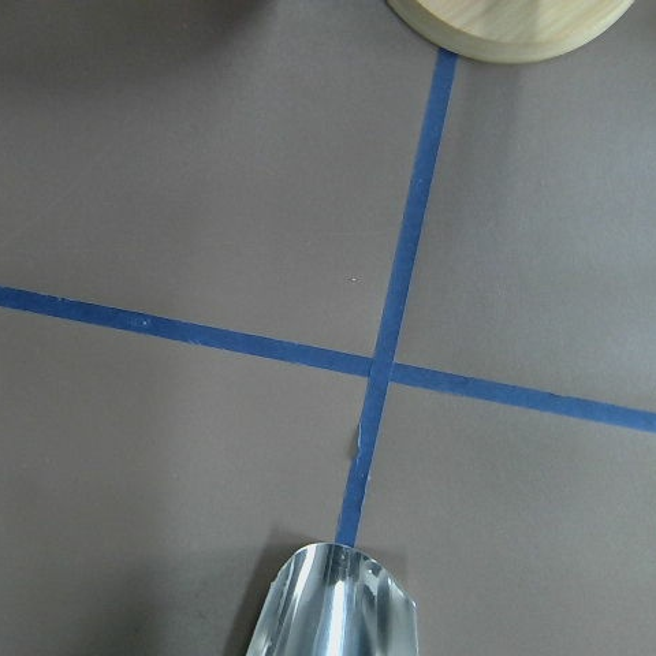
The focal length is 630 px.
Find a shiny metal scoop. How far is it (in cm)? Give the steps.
Position in the image: (335, 604)
Opposite edges: (267, 599), (410, 599)
Span in the image = 410 - 267 = 143 px
Physical span ~ 7.3 cm
Depth = focal length * physical span / span in the image = 630 * 7.3 / 143 = 32.2 cm
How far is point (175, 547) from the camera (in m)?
0.32
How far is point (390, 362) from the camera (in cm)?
31.5
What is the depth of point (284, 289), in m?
0.31
